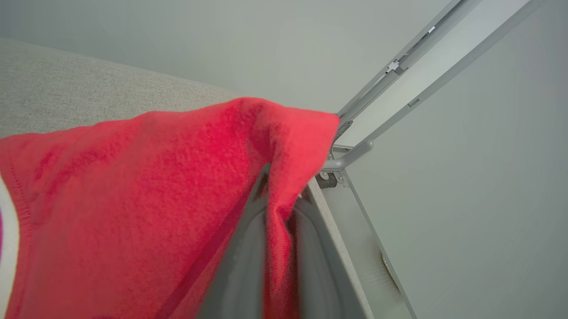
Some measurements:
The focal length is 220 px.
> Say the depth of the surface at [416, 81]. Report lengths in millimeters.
858 mm.
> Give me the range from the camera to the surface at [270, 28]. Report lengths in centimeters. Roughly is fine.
56 cm.
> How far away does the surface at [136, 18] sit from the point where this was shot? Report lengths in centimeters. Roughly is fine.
46 cm.
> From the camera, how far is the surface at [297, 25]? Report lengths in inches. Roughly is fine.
23 in.
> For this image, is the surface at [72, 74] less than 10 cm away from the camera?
No.
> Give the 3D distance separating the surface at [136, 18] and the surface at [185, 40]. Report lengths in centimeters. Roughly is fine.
10 cm.
